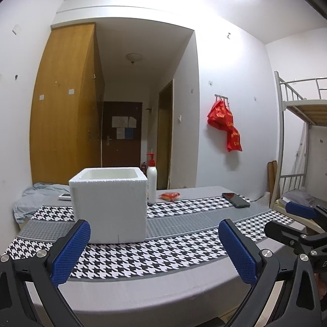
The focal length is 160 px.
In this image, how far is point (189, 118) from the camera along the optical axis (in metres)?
1.842

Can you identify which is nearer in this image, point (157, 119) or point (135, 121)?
point (157, 119)

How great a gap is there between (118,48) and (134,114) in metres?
2.085

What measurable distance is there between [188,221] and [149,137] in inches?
140.47

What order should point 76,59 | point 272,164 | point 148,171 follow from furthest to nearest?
point 272,164
point 76,59
point 148,171

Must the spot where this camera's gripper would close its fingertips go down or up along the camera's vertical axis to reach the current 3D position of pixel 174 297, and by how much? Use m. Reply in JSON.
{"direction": "down", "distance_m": 0.177}

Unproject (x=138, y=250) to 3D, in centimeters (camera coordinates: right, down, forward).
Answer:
(-5.7, 20.1, 31.6)

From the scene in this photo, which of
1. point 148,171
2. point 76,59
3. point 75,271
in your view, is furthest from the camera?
point 76,59

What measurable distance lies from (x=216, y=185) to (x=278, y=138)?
1.504 meters

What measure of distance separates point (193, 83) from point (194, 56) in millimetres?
383

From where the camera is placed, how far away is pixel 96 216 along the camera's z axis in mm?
306

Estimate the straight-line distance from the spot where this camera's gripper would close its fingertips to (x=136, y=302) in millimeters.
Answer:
184

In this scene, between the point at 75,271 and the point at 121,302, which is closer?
the point at 121,302

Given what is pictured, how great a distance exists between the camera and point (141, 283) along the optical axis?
0.214 meters

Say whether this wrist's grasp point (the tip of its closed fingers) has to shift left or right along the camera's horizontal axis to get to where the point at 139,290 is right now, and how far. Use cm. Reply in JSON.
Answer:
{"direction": "left", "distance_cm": 3.0}

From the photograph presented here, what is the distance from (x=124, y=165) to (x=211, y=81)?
3.121 meters

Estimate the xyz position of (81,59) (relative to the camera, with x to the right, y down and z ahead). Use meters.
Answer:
(-0.853, -1.171, 1.230)

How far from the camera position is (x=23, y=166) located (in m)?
1.083

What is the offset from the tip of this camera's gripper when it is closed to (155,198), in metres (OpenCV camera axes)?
(-0.025, 0.094, 0.473)

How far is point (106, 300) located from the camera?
163 millimetres

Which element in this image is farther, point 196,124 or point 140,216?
point 196,124

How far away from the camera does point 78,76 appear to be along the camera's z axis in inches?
49.65

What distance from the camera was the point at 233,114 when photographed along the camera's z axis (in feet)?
5.720

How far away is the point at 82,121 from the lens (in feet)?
5.098

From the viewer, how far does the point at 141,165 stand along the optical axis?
417.4 cm

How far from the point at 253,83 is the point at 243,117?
65.9cm

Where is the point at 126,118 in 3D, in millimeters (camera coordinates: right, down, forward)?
(-968, -1203, 3915)
